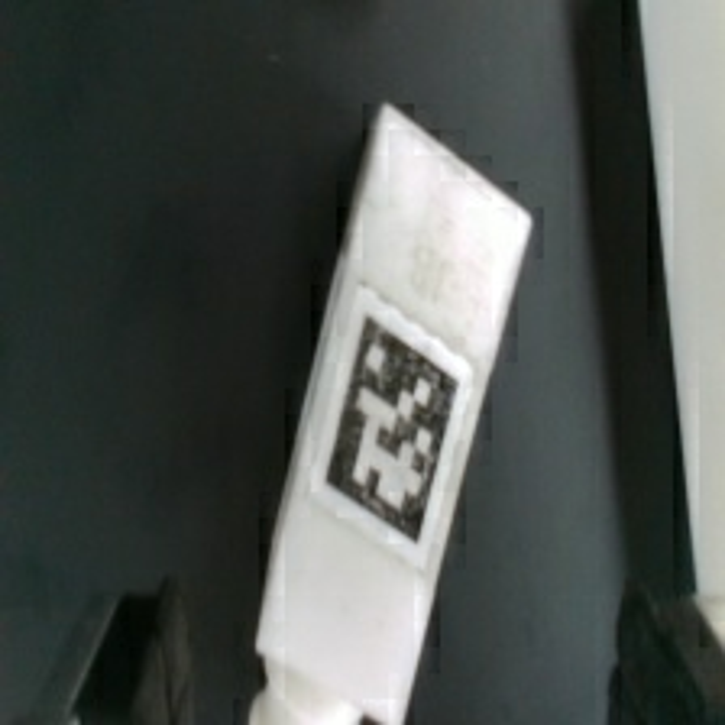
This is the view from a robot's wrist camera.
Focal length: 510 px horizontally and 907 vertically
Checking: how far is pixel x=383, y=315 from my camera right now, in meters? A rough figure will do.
Approximately 0.10 m
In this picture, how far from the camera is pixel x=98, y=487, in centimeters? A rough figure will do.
Approximately 12 cm
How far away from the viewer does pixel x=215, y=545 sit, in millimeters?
Approximately 126 mm
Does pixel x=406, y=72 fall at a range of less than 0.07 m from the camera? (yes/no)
No
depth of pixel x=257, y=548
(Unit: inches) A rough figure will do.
Approximately 5 in
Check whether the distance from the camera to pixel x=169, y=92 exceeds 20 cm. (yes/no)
No
